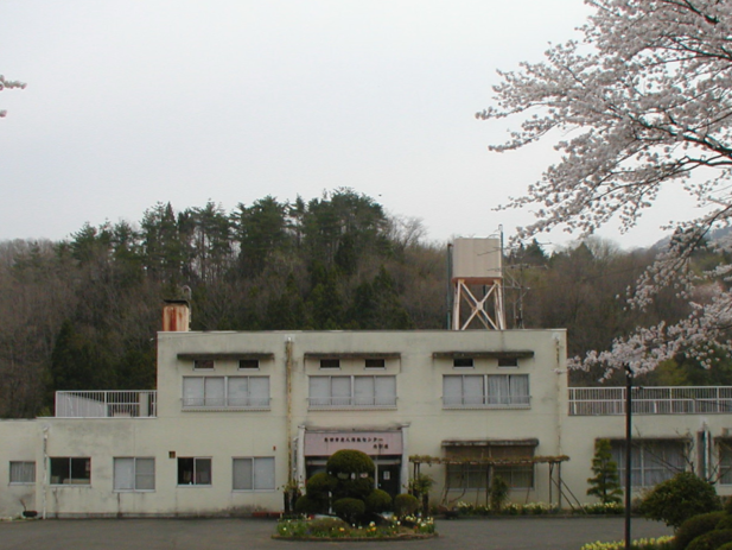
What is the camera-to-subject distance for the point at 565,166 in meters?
10.8

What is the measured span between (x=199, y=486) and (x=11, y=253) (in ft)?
154

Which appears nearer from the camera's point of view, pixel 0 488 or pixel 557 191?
pixel 557 191

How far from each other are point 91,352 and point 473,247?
2244 centimetres

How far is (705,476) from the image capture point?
30788mm

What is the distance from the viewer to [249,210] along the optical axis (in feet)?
199

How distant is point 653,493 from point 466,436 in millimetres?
16043

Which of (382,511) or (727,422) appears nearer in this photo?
(382,511)

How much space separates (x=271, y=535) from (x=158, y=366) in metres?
11.0

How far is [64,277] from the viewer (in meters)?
59.1

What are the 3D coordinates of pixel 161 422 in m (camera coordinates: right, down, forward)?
(-6.73, 4.85, 31.71)

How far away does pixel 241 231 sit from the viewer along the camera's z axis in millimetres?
60266

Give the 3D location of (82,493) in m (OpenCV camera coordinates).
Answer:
(-9.26, 7.13, 31.30)

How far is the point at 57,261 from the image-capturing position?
204 feet

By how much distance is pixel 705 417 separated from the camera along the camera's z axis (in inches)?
1236

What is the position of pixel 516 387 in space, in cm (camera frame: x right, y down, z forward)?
(502, 376, 3209)

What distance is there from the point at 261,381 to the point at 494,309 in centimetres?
1097

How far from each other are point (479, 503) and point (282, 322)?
19.8 meters

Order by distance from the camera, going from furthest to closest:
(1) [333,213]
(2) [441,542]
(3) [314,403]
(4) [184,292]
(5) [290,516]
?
(1) [333,213] > (4) [184,292] > (3) [314,403] > (5) [290,516] > (2) [441,542]

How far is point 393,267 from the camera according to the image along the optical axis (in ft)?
183

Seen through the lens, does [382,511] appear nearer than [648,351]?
No

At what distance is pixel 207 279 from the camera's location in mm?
58498

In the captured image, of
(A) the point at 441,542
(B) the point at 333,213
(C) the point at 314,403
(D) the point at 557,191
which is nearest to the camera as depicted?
(D) the point at 557,191
